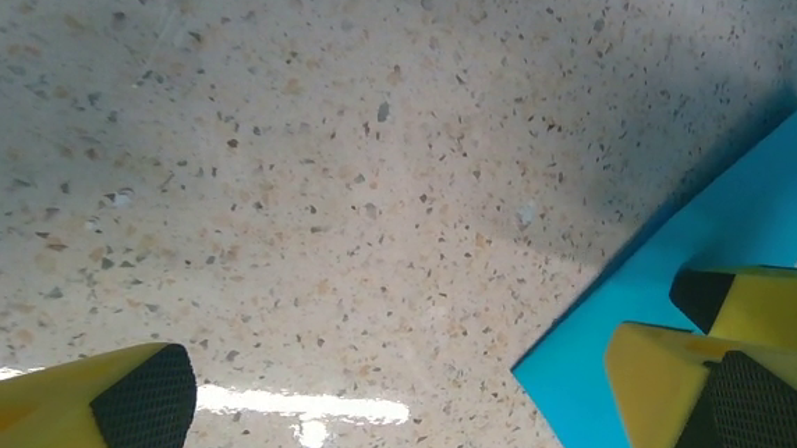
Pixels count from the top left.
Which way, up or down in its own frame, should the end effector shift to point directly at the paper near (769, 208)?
down
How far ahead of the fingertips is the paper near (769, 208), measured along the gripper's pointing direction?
15.8 cm
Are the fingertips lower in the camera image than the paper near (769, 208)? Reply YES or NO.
YES
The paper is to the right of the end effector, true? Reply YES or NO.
YES
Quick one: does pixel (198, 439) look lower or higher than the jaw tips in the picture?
lower
